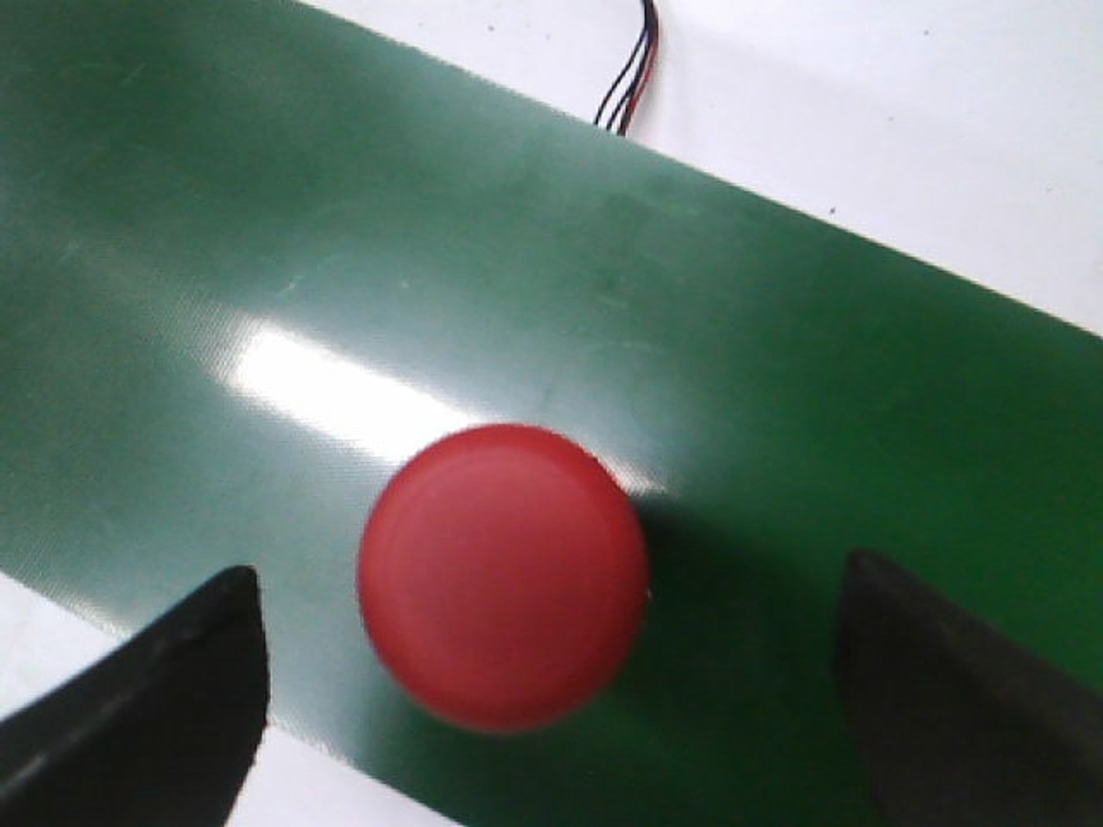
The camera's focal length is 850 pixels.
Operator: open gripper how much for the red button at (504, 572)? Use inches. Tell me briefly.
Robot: About 1.5 inches across.
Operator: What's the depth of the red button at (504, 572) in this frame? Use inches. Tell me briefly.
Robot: 4.2 inches, roughly.
